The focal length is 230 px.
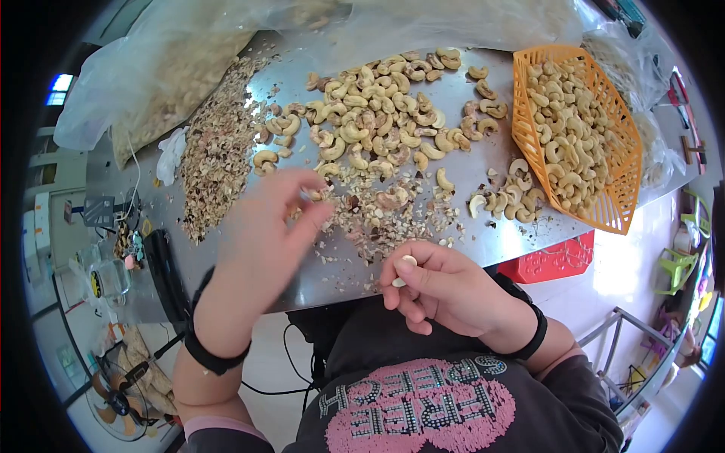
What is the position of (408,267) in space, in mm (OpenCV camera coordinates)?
(25, 21, 178)

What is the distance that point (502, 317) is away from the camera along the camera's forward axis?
0.167 meters

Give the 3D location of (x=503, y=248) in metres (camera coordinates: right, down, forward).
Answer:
(0.145, 0.010, 0.237)

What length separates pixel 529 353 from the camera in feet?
0.617

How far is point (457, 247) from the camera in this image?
0.240m

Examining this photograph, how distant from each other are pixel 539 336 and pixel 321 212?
0.815 ft

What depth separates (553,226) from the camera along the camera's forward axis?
22.8cm

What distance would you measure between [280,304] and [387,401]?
171mm

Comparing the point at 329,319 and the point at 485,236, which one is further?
the point at 329,319

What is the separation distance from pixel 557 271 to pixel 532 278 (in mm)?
85

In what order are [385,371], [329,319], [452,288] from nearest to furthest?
[452,288] → [385,371] → [329,319]

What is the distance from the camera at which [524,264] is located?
0.456 metres

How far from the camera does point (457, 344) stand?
0.833 ft

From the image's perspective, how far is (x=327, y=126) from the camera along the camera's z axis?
0.229 meters

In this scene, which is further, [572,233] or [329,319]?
[329,319]

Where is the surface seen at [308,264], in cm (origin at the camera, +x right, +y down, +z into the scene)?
(-7.6, 2.8, 25.3)

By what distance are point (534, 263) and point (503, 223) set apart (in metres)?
0.322

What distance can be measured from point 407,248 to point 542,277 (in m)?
0.470

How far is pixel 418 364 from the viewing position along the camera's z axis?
0.225m

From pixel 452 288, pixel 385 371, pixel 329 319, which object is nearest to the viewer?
pixel 452 288

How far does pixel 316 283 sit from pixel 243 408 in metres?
0.203

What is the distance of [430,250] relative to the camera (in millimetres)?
191

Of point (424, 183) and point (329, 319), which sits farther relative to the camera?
point (329, 319)
